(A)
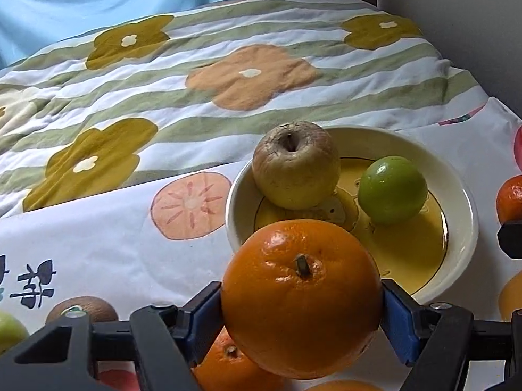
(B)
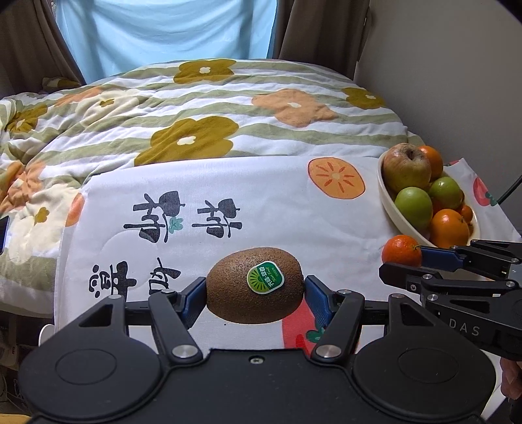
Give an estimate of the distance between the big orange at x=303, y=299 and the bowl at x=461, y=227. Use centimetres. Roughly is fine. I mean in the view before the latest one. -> Estimated: 22 centimeters.
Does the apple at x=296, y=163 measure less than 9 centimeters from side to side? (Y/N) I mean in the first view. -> Y
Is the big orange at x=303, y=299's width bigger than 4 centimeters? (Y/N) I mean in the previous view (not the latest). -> Y
